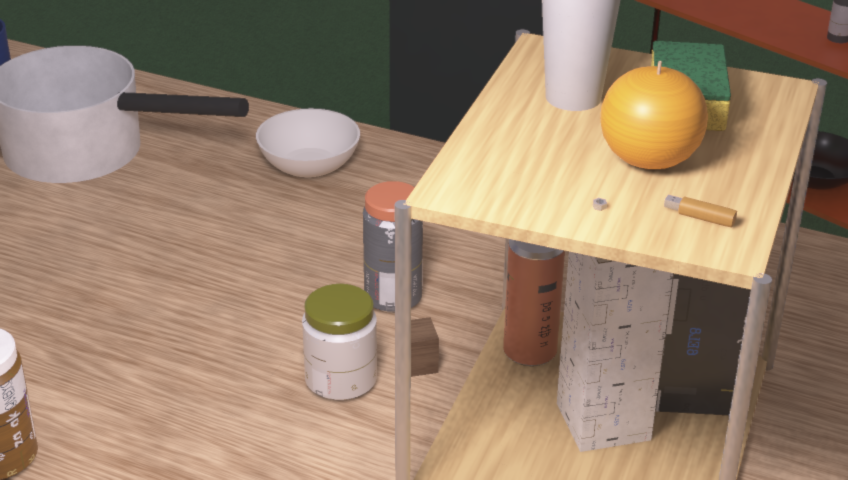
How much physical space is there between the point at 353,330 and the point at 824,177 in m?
1.74

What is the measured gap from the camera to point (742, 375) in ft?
3.42

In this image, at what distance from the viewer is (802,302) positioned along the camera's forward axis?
150.6cm

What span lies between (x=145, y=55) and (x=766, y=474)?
9.548 feet

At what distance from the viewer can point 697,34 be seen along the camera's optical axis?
4043 millimetres

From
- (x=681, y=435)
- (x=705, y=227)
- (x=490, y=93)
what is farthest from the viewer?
(x=681, y=435)

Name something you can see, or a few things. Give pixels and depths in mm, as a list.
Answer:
- plug (702,210): 1052 mm

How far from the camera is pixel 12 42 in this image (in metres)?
1.99

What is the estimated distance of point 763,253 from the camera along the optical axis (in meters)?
1.02

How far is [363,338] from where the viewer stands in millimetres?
1331

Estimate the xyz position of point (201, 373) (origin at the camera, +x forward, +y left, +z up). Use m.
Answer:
(1.400, 0.217, -0.130)

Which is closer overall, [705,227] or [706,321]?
[705,227]

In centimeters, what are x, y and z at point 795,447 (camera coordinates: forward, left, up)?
(132.1, -34.2, -19.1)

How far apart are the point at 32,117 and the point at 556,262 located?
2.185ft

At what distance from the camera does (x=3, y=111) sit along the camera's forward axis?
5.425ft

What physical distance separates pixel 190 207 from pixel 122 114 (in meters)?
0.15

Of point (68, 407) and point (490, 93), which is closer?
point (490, 93)

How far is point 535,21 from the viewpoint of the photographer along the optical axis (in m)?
3.09
